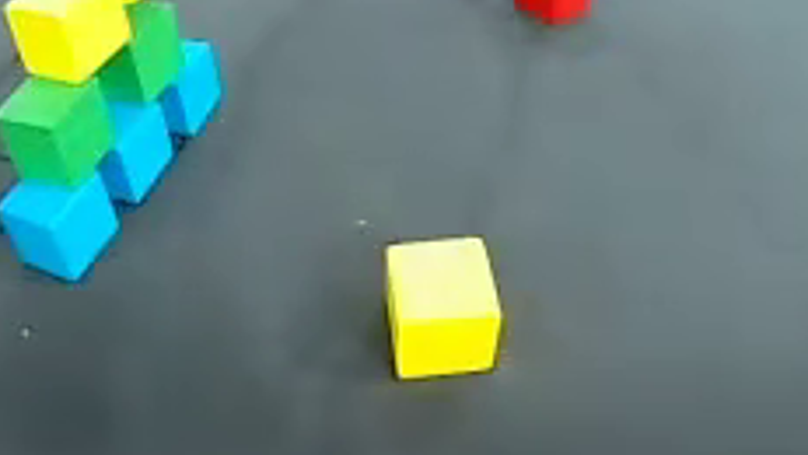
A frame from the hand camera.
Input: I'm about to grab the yellow cube at (442,302). How wide is it? Use cm. Return JSON.
Output: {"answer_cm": 3}
Input: Compute the norm of the vector from the green cube at (54,127) to the blue cube at (54,225). Use cm. Return JSON.
Output: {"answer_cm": 3}
